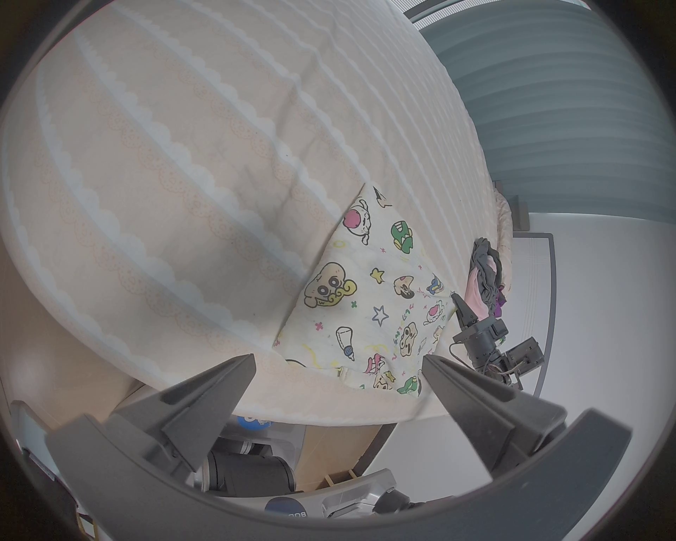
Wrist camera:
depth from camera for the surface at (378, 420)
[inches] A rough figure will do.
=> Roughly 12 in.
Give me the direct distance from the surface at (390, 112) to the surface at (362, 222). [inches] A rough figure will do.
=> Roughly 10 in.
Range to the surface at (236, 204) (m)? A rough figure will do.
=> Roughly 0.14 m.
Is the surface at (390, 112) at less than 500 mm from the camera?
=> Yes.
